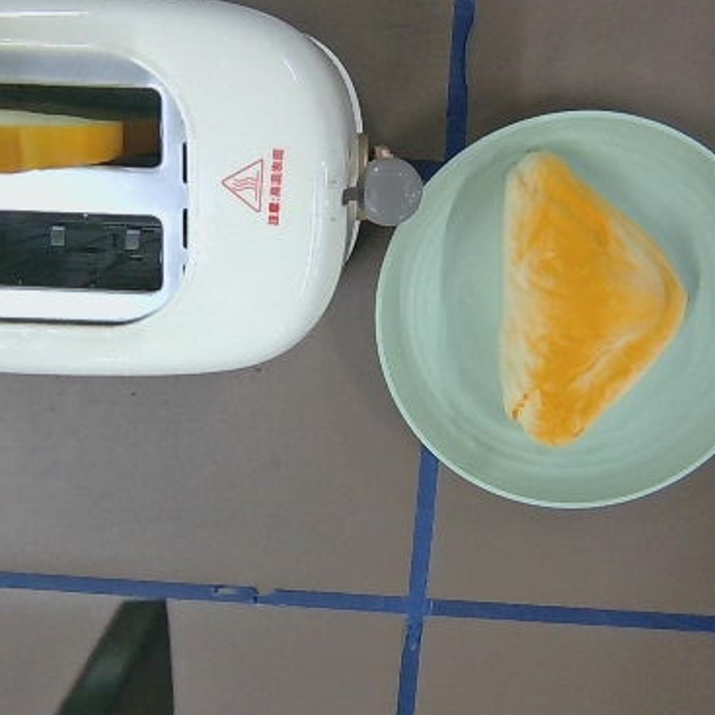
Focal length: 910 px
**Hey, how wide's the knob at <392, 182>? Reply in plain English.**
That'd be about 2.3 centimeters.

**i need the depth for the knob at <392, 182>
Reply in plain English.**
Maybe 32.1 centimeters.

